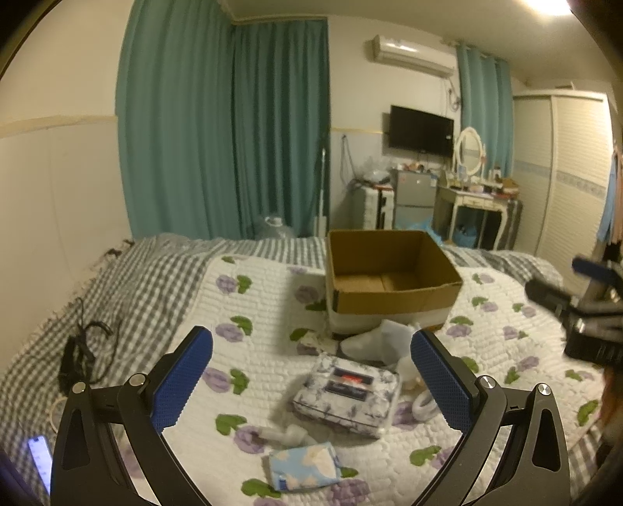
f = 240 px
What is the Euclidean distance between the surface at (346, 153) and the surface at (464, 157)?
1.28 m
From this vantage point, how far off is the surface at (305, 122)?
1.99 m
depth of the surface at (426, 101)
1.78 m
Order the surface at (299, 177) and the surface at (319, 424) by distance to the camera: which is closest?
the surface at (319, 424)
